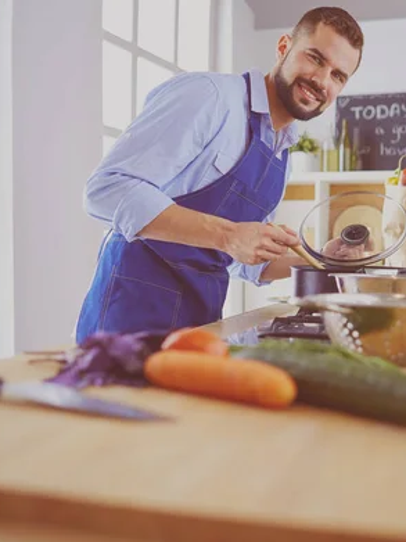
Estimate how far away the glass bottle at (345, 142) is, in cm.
385.4
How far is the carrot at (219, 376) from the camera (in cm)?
59.9
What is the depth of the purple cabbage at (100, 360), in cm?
67.6
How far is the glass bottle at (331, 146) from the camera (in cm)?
387.7
